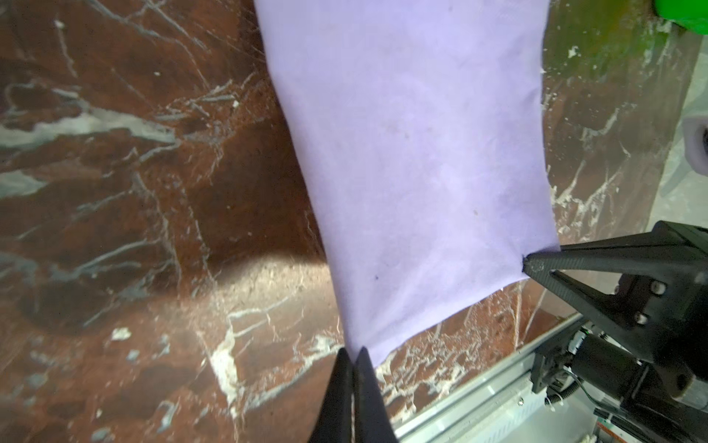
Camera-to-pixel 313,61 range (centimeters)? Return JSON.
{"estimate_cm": 11.9}

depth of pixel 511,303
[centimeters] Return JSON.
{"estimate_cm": 27.8}

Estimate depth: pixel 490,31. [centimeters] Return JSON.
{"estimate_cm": 15.2}

